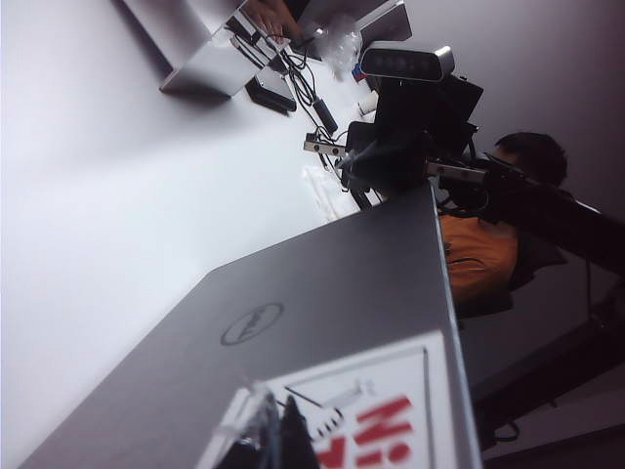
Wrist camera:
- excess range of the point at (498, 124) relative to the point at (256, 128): 112 cm.
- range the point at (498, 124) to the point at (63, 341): 190 cm.
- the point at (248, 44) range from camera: 56 cm.
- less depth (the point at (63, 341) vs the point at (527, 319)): The point at (63, 341).
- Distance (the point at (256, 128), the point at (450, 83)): 39 cm.
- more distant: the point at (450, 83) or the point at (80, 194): The point at (450, 83).
